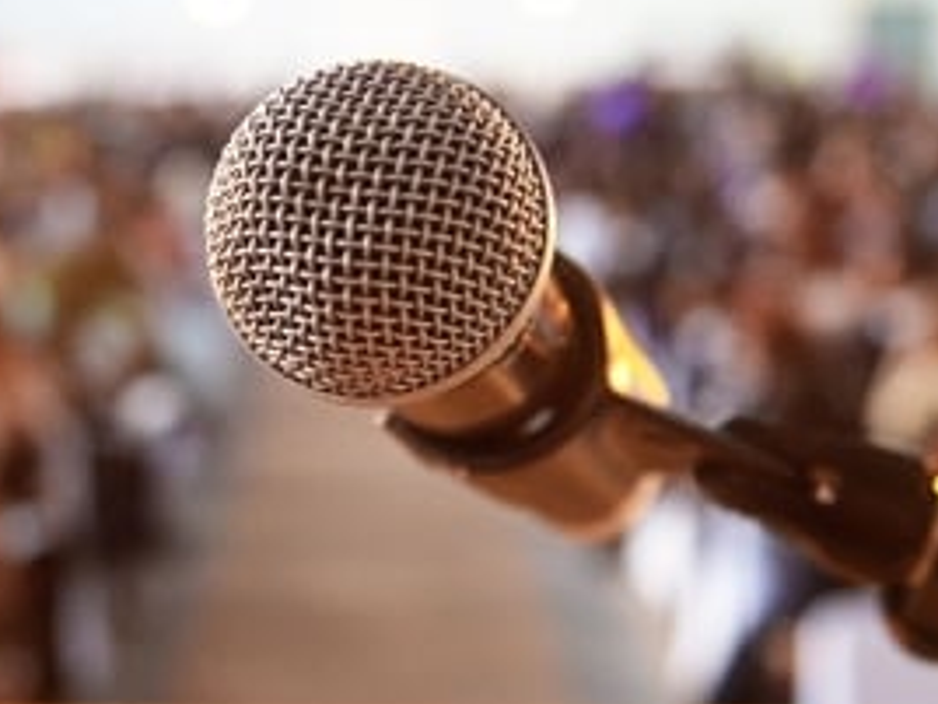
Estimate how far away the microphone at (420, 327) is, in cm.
70.0
